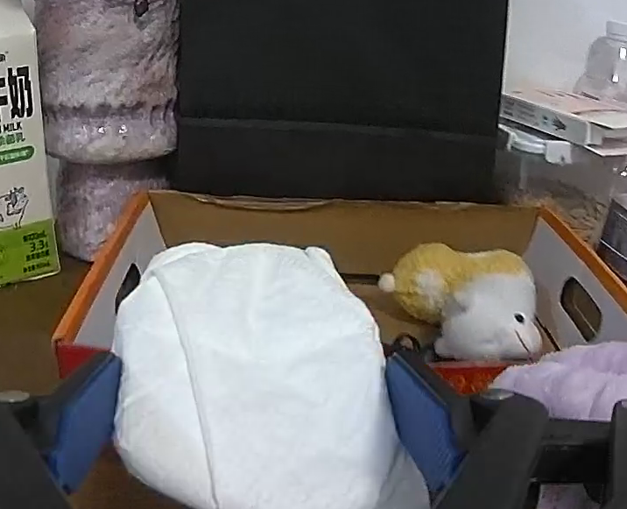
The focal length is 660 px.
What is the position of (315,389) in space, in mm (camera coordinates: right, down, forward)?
(1, 31, 148)

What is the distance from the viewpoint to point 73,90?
1.510 ft

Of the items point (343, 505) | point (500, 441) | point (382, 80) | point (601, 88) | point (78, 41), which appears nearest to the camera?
point (500, 441)

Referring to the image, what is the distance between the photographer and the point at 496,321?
1.251 ft

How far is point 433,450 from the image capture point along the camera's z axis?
0.385 feet

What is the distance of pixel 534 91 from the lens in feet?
1.951

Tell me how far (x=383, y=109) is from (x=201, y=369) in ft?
1.272

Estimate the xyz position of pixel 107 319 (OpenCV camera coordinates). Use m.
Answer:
(-0.118, 0.039, 0.364)

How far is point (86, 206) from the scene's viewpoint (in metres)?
0.517

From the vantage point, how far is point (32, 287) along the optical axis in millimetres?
490

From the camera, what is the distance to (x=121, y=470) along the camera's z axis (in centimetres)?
31.7

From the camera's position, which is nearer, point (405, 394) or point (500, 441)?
point (500, 441)

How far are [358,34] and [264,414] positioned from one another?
397 mm

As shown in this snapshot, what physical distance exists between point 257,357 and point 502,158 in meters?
0.429

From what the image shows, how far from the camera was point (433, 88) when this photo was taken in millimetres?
493

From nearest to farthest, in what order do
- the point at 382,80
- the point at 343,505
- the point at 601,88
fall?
the point at 343,505 → the point at 382,80 → the point at 601,88

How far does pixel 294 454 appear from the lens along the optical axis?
13.7 centimetres

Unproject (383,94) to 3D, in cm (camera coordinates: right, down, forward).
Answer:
(5.6, -12.4, 49.7)

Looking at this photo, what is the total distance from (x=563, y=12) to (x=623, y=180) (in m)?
0.176

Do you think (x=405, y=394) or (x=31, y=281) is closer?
(x=405, y=394)

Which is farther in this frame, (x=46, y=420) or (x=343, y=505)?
(x=343, y=505)

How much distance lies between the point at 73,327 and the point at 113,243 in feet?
0.338

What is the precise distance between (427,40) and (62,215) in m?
0.336
